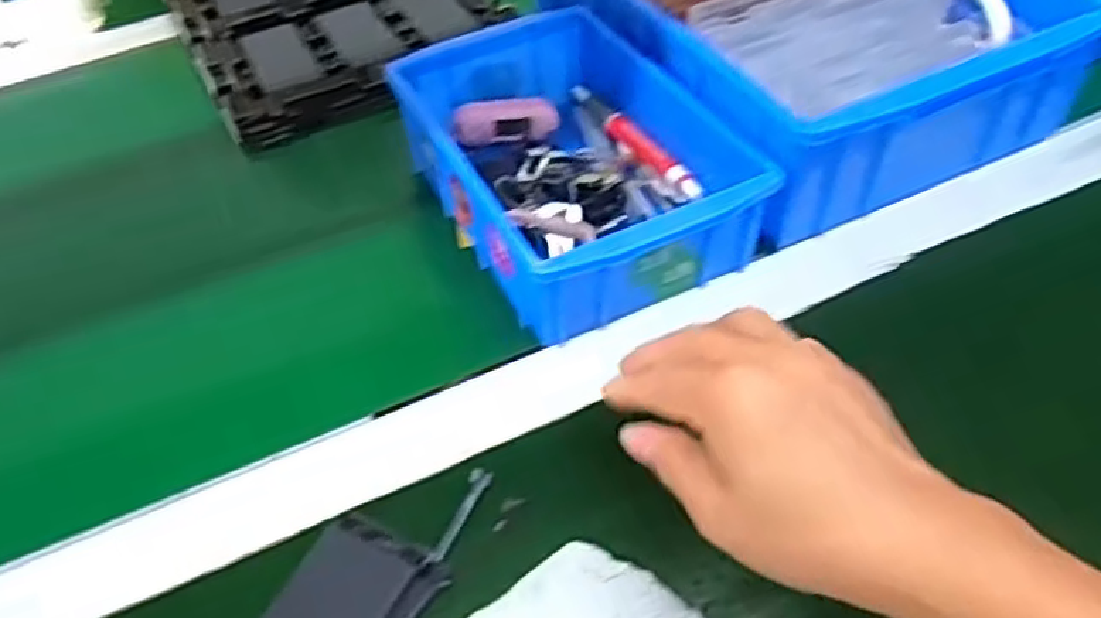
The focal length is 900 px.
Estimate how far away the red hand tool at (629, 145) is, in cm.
52.3
